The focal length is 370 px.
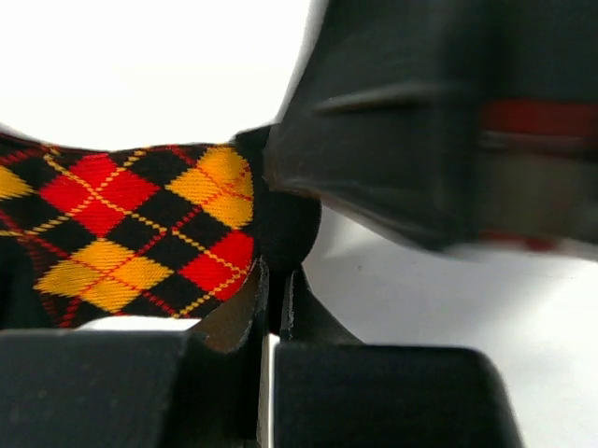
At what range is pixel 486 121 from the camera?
0.050 metres

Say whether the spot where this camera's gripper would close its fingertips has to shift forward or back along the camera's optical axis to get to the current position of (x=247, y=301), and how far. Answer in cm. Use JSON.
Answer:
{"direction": "back", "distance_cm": 5.1}

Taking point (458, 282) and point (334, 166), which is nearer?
point (334, 166)

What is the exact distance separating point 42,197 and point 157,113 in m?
0.064

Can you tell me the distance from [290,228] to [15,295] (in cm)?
13.6

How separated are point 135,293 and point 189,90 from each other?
9.5cm

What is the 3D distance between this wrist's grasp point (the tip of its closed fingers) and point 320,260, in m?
0.022

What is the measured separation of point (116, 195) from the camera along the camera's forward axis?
0.160 metres

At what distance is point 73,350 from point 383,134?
0.055 metres

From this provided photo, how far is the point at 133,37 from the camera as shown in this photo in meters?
0.162

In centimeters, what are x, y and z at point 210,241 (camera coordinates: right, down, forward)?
(-3.8, 0.6, 15.9)

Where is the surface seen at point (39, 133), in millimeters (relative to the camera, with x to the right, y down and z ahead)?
(-123, -44, 172)

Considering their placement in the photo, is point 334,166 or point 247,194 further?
point 247,194

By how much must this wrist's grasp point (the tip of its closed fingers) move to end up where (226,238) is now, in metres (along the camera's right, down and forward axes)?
(-0.025, -0.012, 0.009)

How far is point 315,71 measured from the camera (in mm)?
84

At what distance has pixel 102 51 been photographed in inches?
6.49

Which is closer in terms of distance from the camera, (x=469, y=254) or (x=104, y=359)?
(x=104, y=359)

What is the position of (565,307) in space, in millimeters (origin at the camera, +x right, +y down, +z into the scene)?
(114, 35, 154)

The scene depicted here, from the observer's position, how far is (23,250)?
165 millimetres

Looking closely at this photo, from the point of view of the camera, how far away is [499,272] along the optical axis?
15.6 centimetres

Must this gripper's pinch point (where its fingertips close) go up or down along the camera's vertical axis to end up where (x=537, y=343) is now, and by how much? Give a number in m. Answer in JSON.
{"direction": "down", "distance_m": 0.033}

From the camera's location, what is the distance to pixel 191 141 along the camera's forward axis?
16.5 centimetres

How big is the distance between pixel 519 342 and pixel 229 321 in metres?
0.137

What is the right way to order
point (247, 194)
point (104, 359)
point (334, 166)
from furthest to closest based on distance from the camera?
point (247, 194), point (334, 166), point (104, 359)

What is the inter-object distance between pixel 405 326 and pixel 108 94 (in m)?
0.171

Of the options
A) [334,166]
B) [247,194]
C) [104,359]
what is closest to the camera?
[104,359]

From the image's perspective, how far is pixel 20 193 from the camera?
0.163m
